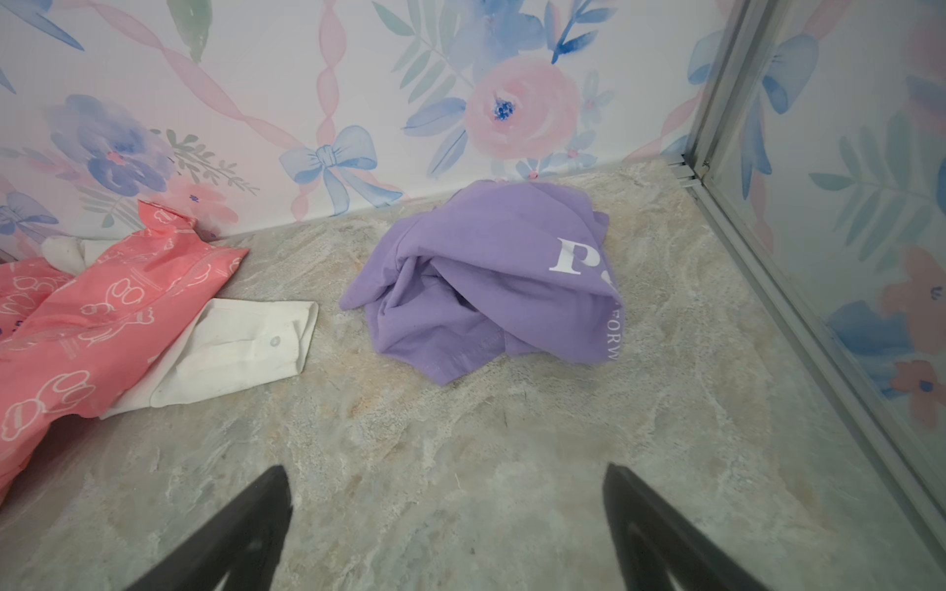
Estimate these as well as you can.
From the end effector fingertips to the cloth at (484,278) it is 21.8 centimetres.
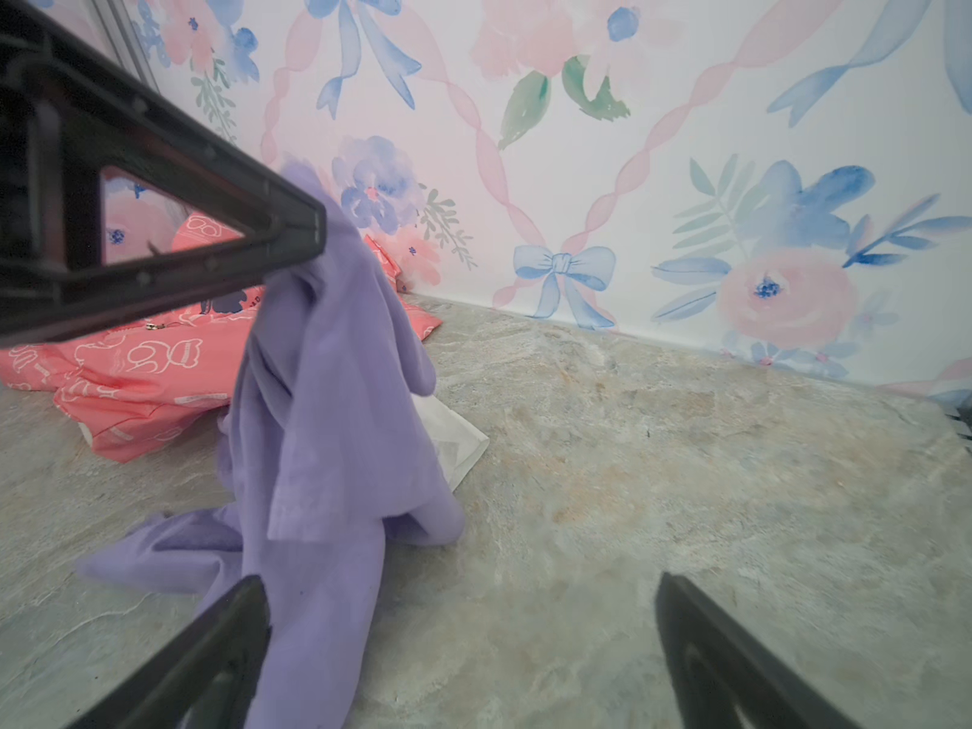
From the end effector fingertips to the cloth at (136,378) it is 43.1 centimetres.
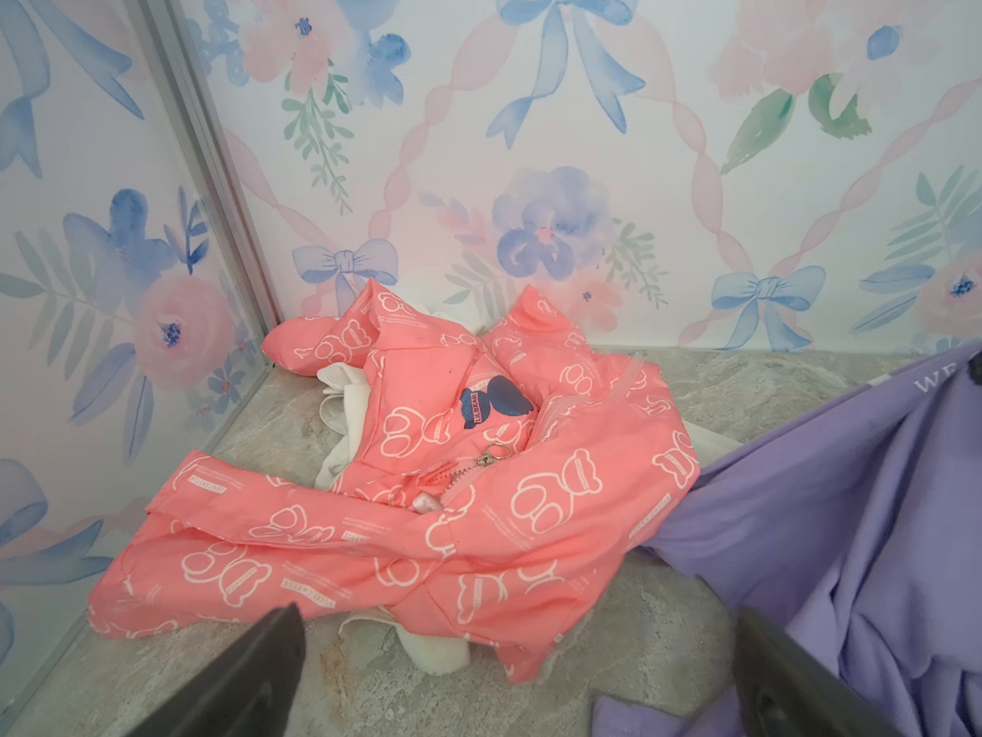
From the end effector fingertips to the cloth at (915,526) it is 27.3 centimetres.
